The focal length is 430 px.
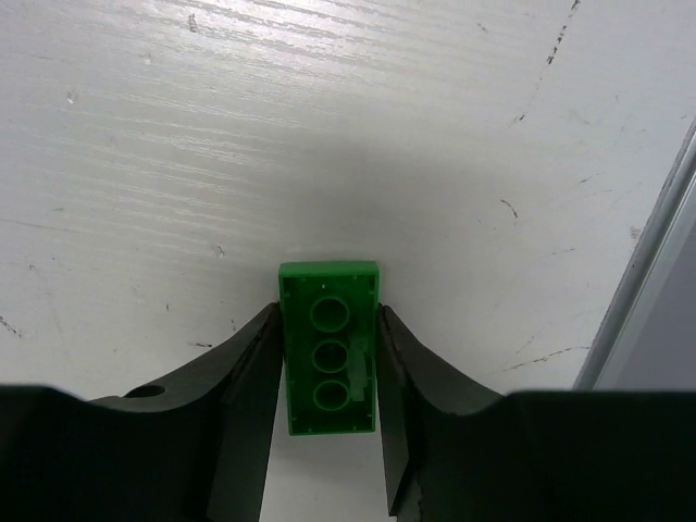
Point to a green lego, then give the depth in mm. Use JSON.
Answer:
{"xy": [327, 348], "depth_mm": 142}

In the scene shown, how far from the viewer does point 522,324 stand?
159mm

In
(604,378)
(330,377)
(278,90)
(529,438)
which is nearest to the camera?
(529,438)

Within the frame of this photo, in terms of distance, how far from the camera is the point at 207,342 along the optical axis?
14.9cm

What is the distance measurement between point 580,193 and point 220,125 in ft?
0.387

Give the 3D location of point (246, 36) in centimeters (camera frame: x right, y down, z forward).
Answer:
(-2.8, -6.4, 11.6)

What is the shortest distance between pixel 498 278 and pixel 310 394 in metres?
0.077

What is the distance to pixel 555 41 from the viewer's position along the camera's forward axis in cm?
12.4

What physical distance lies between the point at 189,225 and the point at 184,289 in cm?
2.2

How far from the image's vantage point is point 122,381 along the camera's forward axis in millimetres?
151

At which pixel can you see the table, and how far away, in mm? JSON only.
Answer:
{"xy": [326, 131], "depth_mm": 127}

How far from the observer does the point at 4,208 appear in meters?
0.126

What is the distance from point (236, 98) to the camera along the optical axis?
0.122 meters

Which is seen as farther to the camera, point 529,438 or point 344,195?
point 344,195

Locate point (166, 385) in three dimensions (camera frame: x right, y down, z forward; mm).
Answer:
(-34, 22, 79)

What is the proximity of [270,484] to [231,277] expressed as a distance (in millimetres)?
94

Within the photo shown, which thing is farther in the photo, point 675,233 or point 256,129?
point 675,233

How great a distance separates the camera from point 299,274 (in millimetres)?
131

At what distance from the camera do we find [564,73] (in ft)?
0.419
